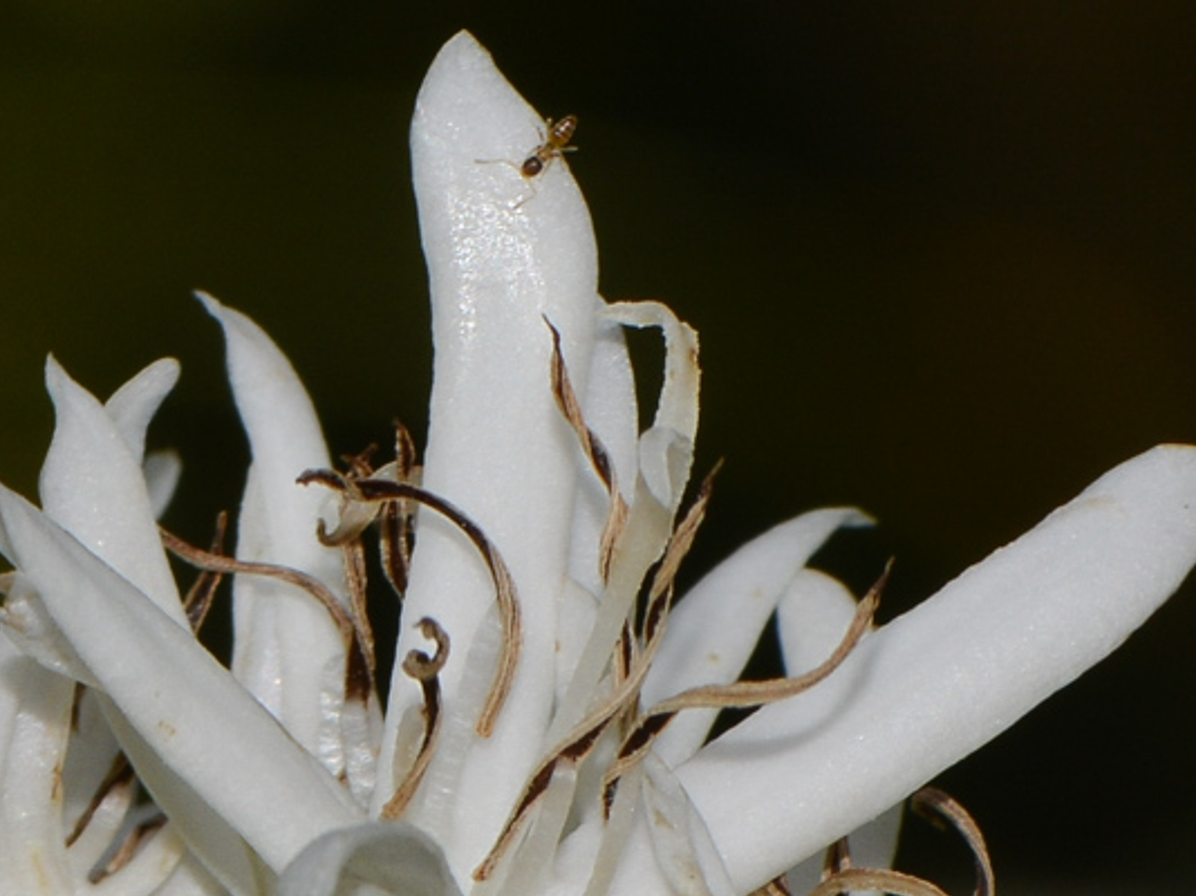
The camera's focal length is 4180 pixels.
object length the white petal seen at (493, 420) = 17mm.
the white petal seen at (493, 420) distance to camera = 88mm.
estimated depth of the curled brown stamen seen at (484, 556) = 85mm.
